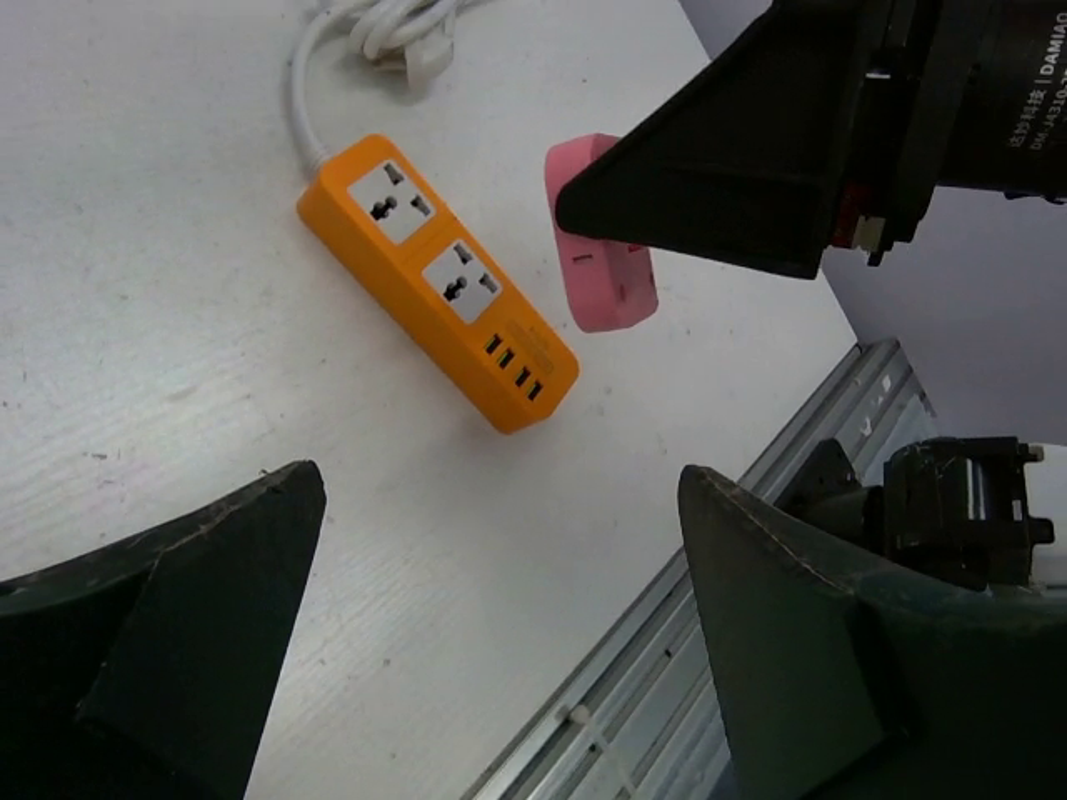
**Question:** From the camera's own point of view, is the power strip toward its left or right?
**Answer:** left

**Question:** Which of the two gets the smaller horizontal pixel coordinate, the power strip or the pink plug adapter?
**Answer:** the power strip

